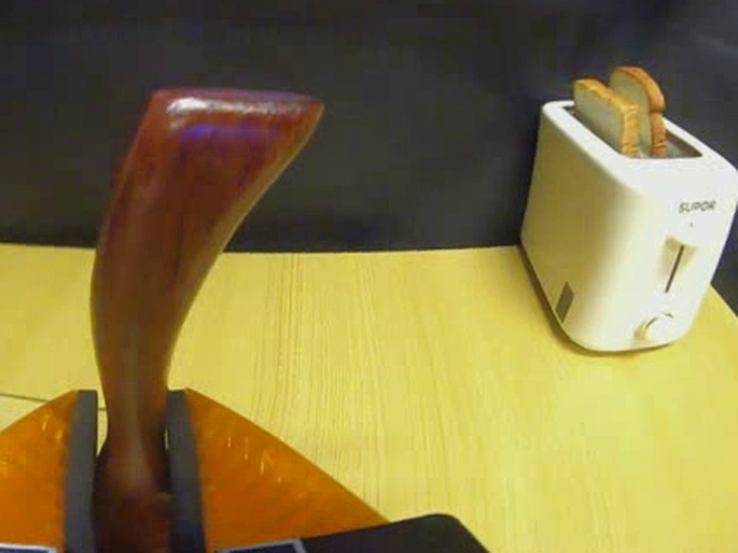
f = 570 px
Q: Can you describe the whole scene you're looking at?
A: I'm looking at a light, wood-grained table with a dark backdrop behind it. On the right is a white appliance with bread sticking out of its top, and on the left a curved, reddish-brown object rises between my orange gripper fingers.
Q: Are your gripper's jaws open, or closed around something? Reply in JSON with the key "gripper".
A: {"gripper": "closed around something"}
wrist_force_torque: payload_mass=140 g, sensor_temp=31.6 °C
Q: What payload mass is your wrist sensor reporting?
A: My wrist sensor reports a payload mass of 140 g.
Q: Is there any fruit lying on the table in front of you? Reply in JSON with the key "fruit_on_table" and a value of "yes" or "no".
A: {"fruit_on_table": "no"}
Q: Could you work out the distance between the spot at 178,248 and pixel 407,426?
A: 11.9 in
